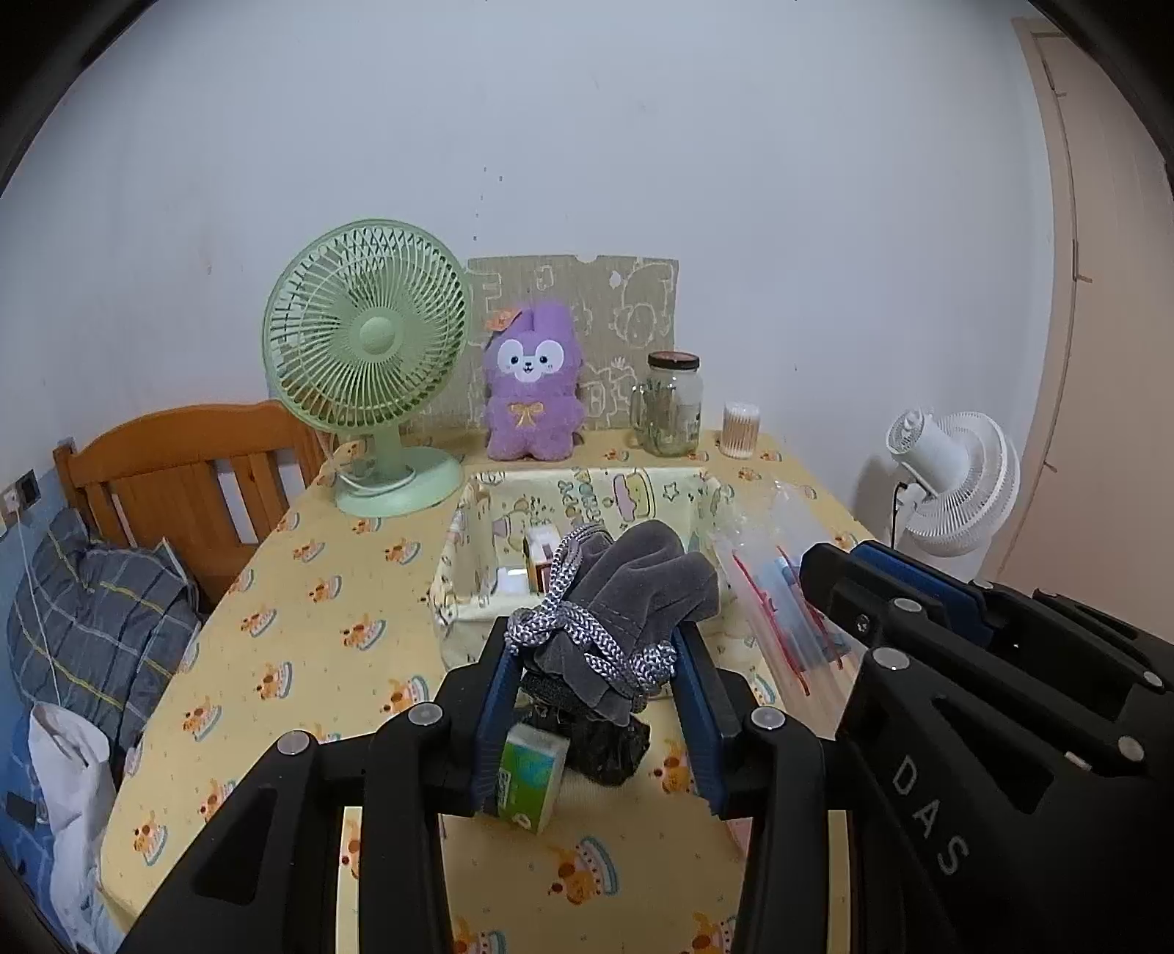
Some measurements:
Does the purple plush measure more than 5.2cm in width? Reply YES or NO. YES
Which way does the purple plush need to move relative to the camera to reach the green desk fan, farther or closer? closer
